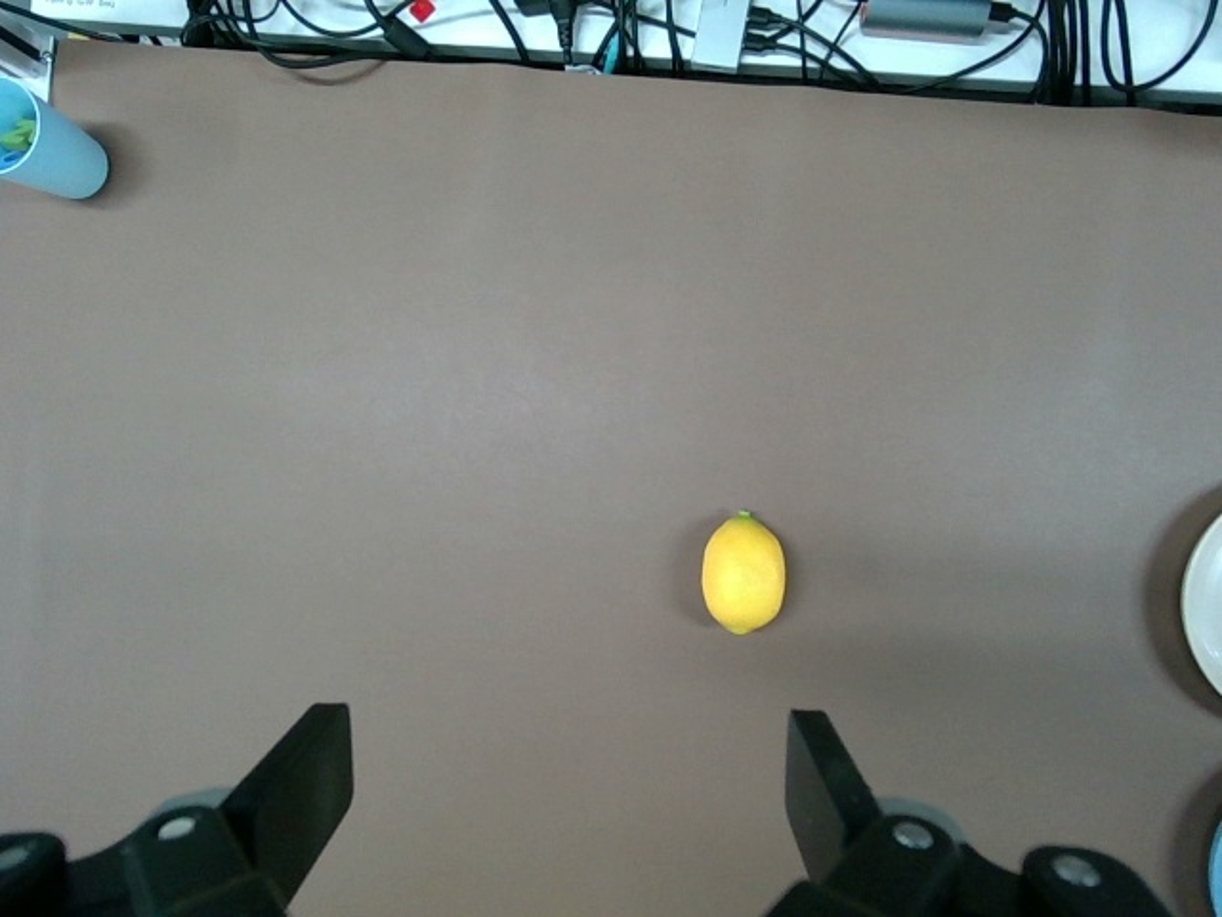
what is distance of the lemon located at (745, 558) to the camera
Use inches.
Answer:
Roughly 21.5 in from the viewpoint.
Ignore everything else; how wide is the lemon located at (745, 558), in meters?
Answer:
My estimate is 0.059 m.
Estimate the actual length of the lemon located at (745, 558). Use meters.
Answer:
I'd say 0.093 m.
